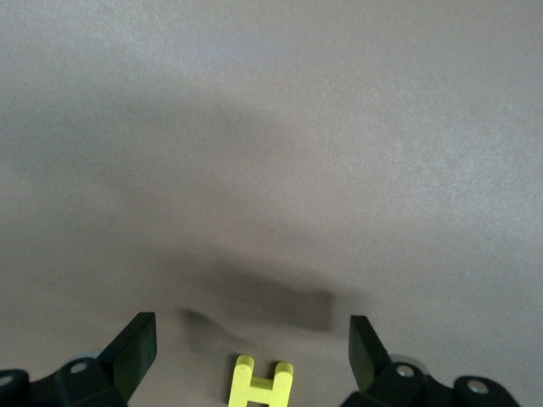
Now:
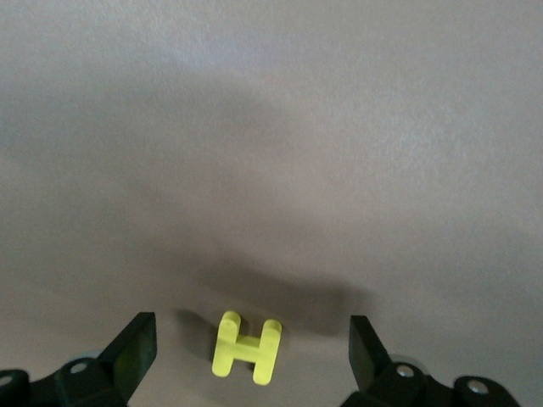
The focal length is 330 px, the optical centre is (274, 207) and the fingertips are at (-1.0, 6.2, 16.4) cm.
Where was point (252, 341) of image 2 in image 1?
[265, 383]
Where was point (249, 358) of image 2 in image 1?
[262, 400]
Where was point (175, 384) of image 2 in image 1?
out of view
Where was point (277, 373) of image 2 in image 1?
out of view
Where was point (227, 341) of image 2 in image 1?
[242, 384]
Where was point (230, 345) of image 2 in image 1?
[244, 388]
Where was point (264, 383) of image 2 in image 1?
out of view
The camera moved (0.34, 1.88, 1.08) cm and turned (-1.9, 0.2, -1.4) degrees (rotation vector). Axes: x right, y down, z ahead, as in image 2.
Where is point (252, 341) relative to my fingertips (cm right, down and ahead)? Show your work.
In image 1: (265, 383)
Lens distortion: small
Without the rotation = (265, 383) rotated by (1.9, -0.2, 1.4) degrees = (260, 369)
Disparity in y = 369 - 341 = 28 px
Pixels from centre = 369 - 207 = 162 px
Depth = (focal length × move down - pixels from centre × move ahead) / disparity = (330 × 1.88 - 162 × 1.08) / 28 = (620.4 - 174.96) / 28 = 445.44 / 28 = 15.9 cm
Right of the camera = (x - centre x) × depth / focal length = (252 - 274) × 15.9 / 330 = -1.1 cm
Down from the camera = (y - centre y) × depth / focal length = (341 - 207) × 15.9 / 330 = 6.5 cm
Offset = (right, down, depth) - fingertips = (-1.1, 6.5, 15.9) - (-1.0, 6.2, 16.4) = (-0.1, 0.3, -0.5) cm
Would closing now pinch that exact spot? yes
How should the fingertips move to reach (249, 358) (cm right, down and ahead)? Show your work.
In image 1: (262, 400)
Lens distortion: small, but the shift is too small to rely on once the turn is undone
Estimated depth ≈ 15.2 cm
Right of the camera = (x - centre x) × depth / focal length = (249 - 274) × 15.2 / 330 = -1.2 cm
Down from the camera = (y - centre y) × depth / focal length = (358 - 207) × 15.2 / 330 = 7.0 cm
Offset = (right, down, depth) - fingertips = (-1.2, 7.0, 15.2) - (-1.0, 6.2, 16.4) = (-0.2, 0.8, -1.2) cm
Would closing now pinch that exact spot? yes
